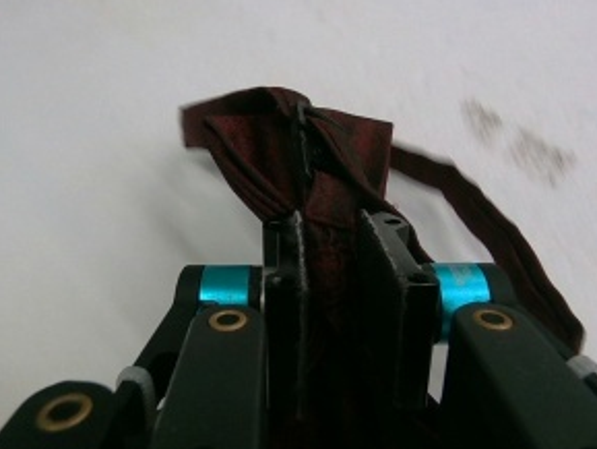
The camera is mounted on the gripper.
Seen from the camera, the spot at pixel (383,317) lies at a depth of 9 centimeters.
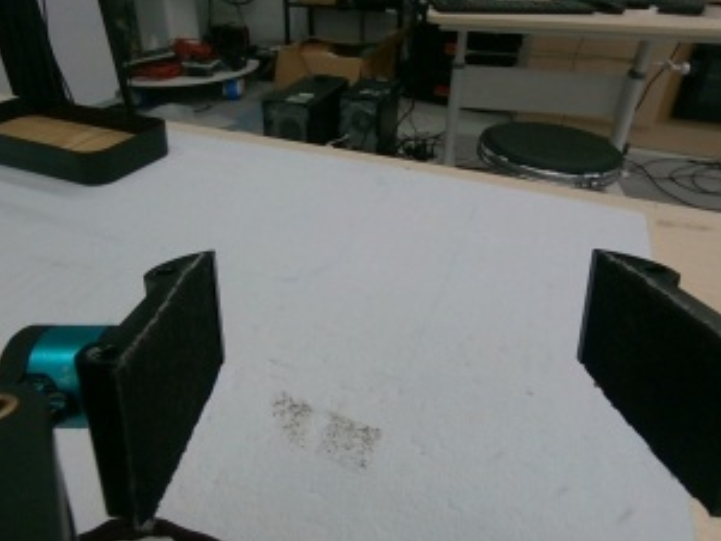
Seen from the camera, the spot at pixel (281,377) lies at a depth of 25 centimeters.
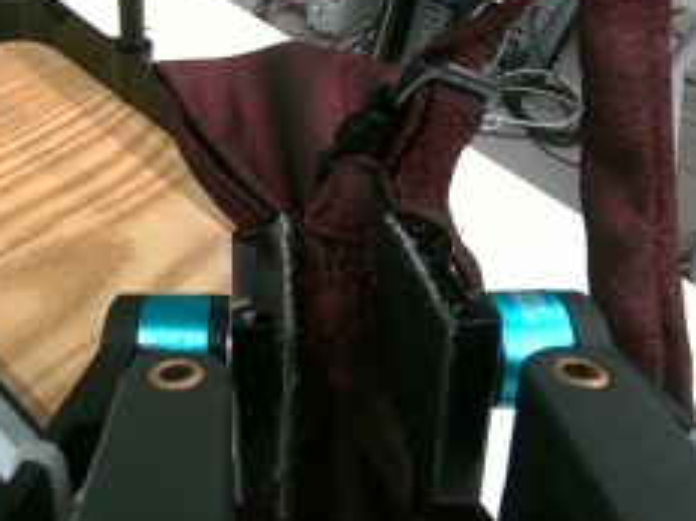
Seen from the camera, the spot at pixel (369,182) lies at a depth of 11 centimeters.
